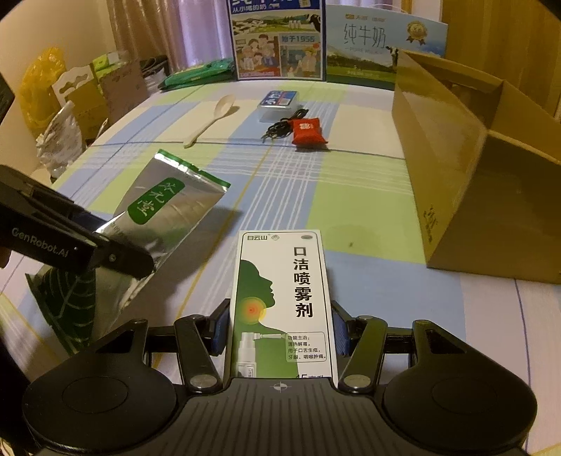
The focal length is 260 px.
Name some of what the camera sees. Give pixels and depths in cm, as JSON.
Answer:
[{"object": "open cardboard box", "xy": [473, 175], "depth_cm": 12.7}]

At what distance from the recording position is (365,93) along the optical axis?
475mm

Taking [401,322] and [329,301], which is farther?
[401,322]

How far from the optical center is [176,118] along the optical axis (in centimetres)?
44.9

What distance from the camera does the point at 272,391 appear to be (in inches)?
2.11

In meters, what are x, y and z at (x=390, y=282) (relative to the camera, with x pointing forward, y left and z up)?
(0.197, -0.089, -0.032)

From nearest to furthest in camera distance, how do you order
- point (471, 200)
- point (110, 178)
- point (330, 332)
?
point (330, 332)
point (471, 200)
point (110, 178)

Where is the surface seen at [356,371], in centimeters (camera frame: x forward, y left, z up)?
(6.0, -2.0, -3.3)

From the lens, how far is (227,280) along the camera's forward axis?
0.208m

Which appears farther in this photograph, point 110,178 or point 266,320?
point 110,178

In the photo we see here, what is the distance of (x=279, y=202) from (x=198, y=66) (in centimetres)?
55.4

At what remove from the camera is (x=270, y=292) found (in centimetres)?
13.2

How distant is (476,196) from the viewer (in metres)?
0.136

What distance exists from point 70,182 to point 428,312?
1.783ft

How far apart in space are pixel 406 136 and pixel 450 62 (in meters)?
0.191

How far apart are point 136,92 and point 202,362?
60.38 inches

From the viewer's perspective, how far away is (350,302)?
0.189m

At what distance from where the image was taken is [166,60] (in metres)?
1.241
